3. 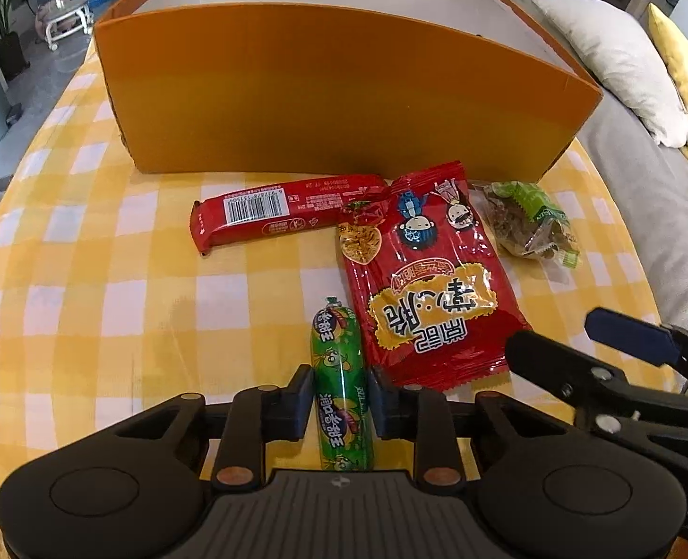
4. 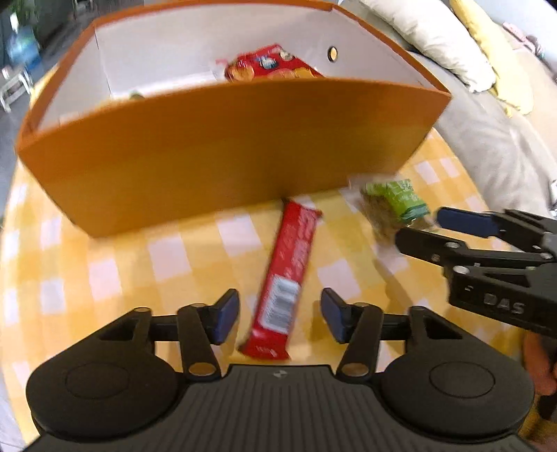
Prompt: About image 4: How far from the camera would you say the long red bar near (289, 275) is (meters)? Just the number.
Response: 0.176

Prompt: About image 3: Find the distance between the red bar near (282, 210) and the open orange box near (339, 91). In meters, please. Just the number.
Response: 0.072

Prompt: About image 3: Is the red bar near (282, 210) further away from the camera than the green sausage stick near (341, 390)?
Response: yes

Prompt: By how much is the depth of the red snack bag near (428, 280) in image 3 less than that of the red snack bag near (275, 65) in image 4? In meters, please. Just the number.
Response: 0.060

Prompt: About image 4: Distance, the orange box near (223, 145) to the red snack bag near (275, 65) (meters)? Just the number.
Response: 0.156

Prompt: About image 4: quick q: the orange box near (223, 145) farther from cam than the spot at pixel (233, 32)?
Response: no

